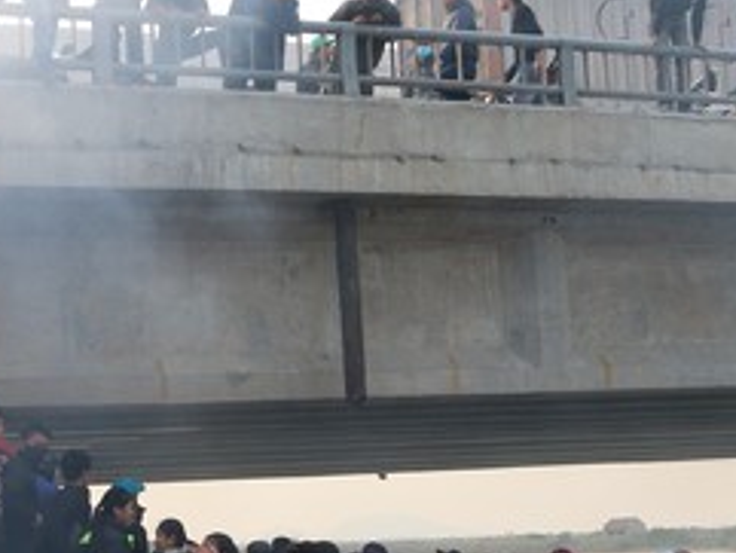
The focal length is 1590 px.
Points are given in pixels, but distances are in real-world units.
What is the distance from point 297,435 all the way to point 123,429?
223 cm

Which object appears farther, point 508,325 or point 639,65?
point 639,65

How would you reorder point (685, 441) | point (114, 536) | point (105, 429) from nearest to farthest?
point (114, 536)
point (105, 429)
point (685, 441)

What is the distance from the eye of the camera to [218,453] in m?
20.8

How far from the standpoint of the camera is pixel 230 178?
39.1 feet

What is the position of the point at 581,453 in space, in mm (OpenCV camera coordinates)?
(3364, 2802, 25197)

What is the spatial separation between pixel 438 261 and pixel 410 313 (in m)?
0.50

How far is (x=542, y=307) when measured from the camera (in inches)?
532

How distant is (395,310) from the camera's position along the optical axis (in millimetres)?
13151

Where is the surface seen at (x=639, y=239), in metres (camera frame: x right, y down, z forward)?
(2.36, -0.31, 14.03)

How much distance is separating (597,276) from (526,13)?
2849mm

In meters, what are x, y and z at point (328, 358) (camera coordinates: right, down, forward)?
(-0.33, 0.68, 12.97)

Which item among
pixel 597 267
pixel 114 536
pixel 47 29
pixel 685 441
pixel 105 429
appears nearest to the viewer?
pixel 114 536

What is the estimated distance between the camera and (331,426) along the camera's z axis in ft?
56.8

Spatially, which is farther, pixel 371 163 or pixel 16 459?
pixel 371 163

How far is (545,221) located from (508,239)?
0.34 metres

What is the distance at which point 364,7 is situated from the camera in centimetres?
1370

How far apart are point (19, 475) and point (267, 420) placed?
21.3ft

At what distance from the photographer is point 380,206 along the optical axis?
13.0 m

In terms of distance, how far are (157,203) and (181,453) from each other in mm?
8844

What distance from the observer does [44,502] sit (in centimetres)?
956

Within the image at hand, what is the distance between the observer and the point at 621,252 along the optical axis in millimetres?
13995
